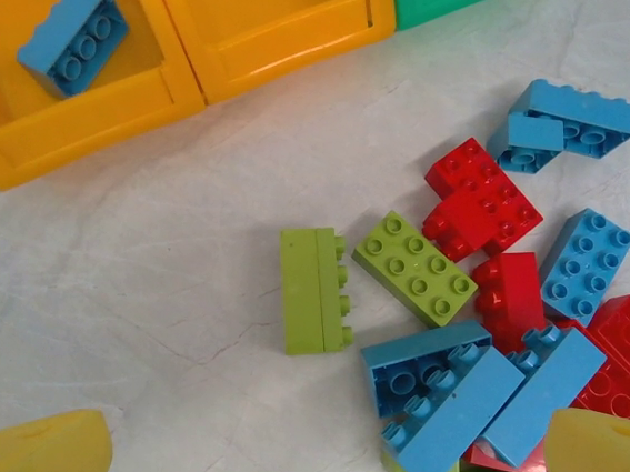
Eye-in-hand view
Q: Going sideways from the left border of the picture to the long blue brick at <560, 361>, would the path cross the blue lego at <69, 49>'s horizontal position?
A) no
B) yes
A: B) yes
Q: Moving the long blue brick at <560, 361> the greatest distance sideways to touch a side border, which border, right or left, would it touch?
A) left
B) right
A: A) left
